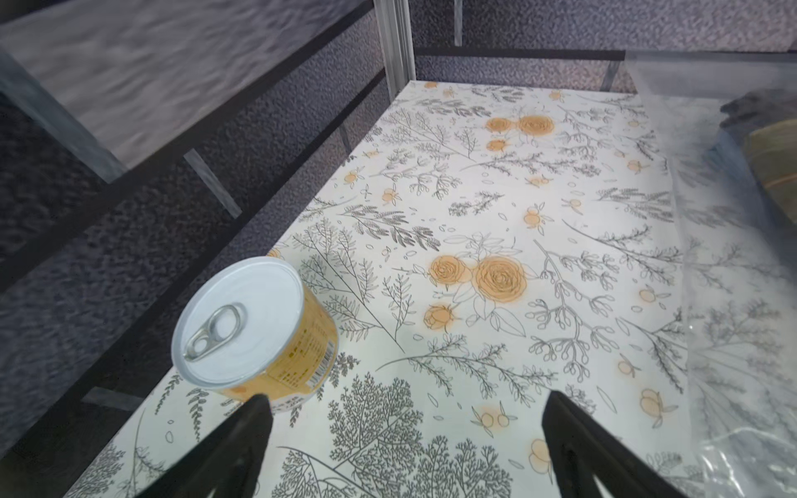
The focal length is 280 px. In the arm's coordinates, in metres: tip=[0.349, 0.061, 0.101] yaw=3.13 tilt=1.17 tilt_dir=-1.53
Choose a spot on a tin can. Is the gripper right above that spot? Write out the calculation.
Tin can: pixel (245, 328)
Going straight down, the gripper lands at: (422, 443)
Error right in the picture ≈ -0.090 m
Error up in the picture ≈ 0.045 m
Picture right, in the arm's axes = (cos(yaw), sin(yaw)) = (cos(3.13), sin(3.13)) = (-1.000, 0.012)
Picture up, in the arm's axes = (-sin(yaw), cos(yaw)) = (-0.012, -1.000)
Move = error right × picture right + error up × picture up = -0.090 × (-1.000, 0.012) + 0.045 × (-0.012, -1.000) = (0.089, -0.046) m
Goal = tip + move = (0.349, 0.061) + (0.089, -0.046) = (0.438, 0.015) m
Distance to move = √(0.089² + (-0.046)²) = 0.100 m
Lined up (within 0.02 m)? 0.100 ≥ 0.02, so no
